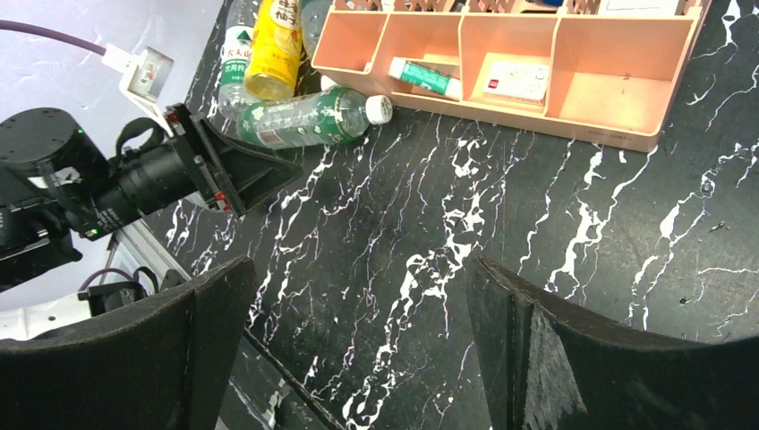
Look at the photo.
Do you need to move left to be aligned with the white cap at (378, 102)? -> No
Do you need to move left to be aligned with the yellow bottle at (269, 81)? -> Yes
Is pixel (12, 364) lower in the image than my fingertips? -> Yes.
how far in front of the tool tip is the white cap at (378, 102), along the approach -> Looks like 11.0 in.
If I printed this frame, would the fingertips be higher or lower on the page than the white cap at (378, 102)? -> The fingertips are lower in the frame.
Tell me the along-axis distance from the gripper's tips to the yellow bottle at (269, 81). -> That'd be 15.2 in.
